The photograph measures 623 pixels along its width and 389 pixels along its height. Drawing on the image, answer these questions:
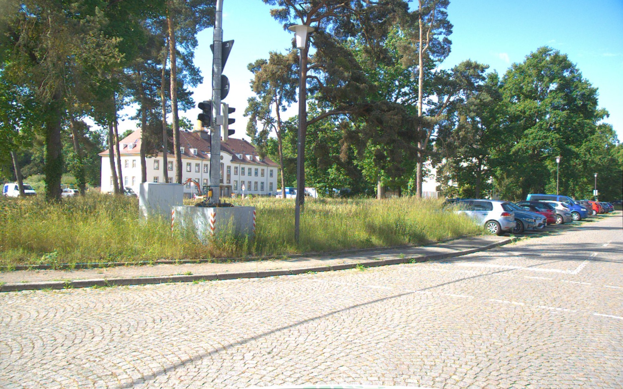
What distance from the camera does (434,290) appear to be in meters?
8.49

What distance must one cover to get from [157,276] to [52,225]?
299cm

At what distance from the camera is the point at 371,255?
1295 cm

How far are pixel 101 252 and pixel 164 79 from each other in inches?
1651

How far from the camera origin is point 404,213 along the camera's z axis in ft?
53.8

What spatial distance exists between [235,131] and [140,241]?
345 centimetres

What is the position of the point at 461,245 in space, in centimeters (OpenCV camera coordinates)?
(445, 158, 1608)

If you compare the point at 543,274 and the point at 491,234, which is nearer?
the point at 543,274

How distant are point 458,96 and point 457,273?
6371 centimetres

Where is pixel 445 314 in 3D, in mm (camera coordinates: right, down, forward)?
(1670, 1529, 6796)

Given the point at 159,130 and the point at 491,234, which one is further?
the point at 159,130

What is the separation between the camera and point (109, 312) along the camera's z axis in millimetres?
6696

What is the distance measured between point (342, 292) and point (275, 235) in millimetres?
4935

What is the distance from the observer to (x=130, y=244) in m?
11.0

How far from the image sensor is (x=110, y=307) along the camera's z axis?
693cm

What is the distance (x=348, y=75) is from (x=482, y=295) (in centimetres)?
1671

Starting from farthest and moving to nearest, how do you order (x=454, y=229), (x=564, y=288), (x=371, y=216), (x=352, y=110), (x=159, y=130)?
(x=159, y=130), (x=352, y=110), (x=454, y=229), (x=371, y=216), (x=564, y=288)

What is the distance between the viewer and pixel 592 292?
8.59 metres

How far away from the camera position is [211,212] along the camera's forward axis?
11739 mm

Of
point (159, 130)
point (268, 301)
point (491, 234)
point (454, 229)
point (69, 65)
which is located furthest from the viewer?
point (159, 130)

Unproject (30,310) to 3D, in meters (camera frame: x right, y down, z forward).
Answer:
(-3.64, 1.44, 6.66)

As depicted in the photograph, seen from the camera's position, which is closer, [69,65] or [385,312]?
[385,312]

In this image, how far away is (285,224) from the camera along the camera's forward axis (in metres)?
13.4
